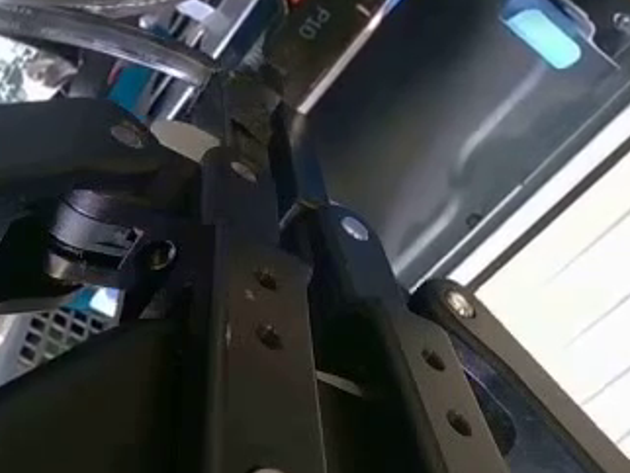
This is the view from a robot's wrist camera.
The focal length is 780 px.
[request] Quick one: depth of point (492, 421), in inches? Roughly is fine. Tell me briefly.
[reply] Measured from the camera, point (492, 421) is 4 in away.
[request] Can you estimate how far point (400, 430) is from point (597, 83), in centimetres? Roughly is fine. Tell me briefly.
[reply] From point (597, 83) to point (400, 430) it is 11 cm.
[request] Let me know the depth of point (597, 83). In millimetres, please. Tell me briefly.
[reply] From where the picture was taken, point (597, 83) is about 169 mm away.
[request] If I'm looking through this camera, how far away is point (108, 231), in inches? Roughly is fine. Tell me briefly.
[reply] Point (108, 231) is at a depth of 4 in.
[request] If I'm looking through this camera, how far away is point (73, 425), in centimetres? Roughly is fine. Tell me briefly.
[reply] Seen from the camera, point (73, 425) lies at a depth of 7 cm.
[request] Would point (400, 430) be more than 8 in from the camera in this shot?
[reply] No
